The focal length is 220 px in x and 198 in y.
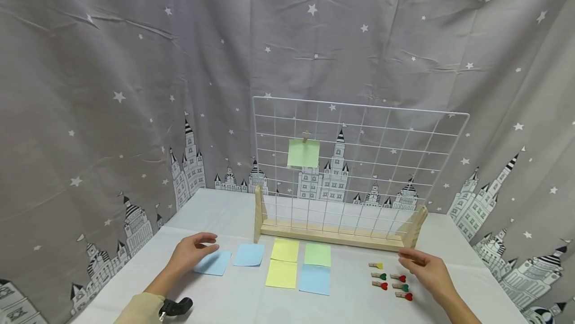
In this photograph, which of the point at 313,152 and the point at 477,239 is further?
the point at 477,239

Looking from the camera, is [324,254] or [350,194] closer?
[324,254]

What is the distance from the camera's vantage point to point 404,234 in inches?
25.70

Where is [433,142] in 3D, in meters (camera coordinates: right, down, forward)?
(0.459, -0.072, 0.730)

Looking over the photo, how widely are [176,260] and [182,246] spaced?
0.038 meters

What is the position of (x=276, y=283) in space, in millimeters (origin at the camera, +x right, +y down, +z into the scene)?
(-52, 341, 550)

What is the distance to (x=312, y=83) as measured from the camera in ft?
2.259

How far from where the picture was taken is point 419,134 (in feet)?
2.396

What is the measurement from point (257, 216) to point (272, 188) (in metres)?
0.236

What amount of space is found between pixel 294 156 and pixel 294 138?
0.158 ft

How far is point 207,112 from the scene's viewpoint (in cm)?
77.8

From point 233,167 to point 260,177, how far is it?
113mm

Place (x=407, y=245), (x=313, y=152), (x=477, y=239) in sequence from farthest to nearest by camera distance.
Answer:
(x=477, y=239) → (x=407, y=245) → (x=313, y=152)

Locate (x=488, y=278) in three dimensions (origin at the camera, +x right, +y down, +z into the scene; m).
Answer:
(0.526, 0.354, 0.595)

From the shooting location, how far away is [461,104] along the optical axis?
0.631m

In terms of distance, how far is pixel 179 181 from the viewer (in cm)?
76.3

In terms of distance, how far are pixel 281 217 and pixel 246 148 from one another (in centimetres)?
30.6

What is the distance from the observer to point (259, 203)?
25.29 inches

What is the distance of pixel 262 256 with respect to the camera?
0.612 m

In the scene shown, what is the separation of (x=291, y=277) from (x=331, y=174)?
0.408 m

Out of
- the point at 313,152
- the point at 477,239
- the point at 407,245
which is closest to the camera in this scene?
the point at 313,152

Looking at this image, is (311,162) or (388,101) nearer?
(311,162)

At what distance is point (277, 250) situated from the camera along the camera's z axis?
0.635 metres
